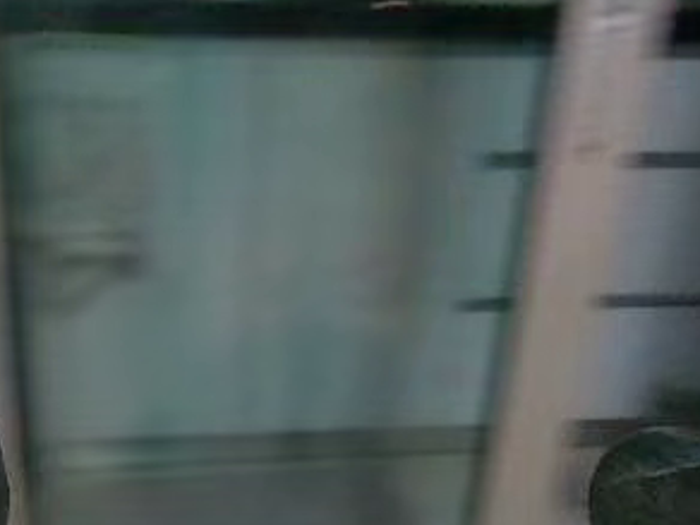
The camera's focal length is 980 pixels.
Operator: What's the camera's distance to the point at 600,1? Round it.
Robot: About 64 cm.
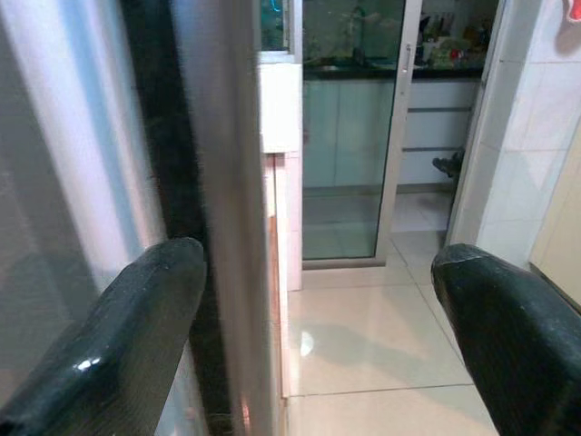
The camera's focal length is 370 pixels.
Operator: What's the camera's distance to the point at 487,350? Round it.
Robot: About 7 cm.
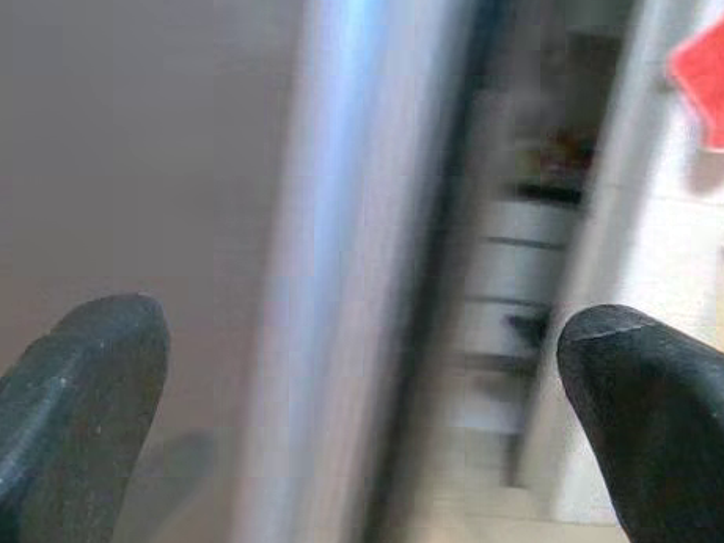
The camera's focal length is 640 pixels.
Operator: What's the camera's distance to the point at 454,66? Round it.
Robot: About 18 cm.
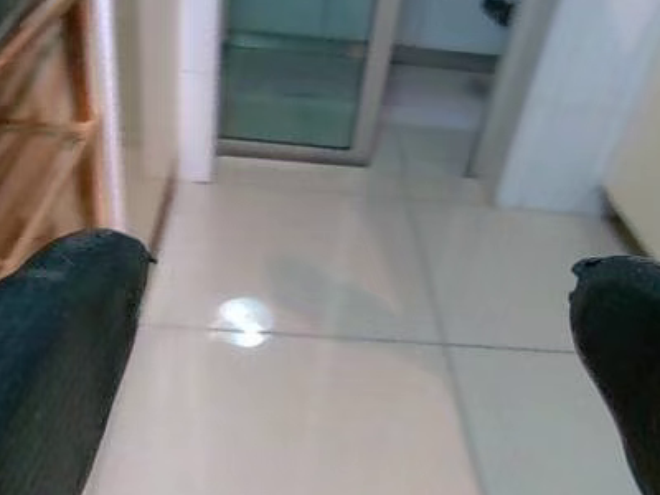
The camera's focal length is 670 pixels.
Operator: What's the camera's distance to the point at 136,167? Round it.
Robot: About 98 cm.
